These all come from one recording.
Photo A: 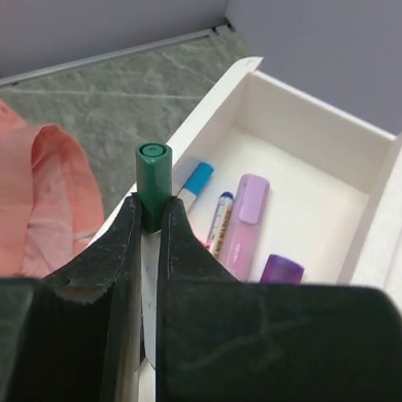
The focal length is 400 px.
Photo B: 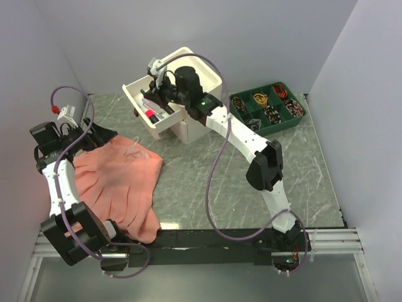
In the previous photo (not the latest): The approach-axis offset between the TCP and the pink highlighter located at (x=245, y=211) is 8.0cm.
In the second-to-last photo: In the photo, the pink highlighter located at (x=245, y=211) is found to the right of the gripper.
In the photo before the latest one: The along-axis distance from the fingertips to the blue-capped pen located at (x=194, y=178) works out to 10.8cm.
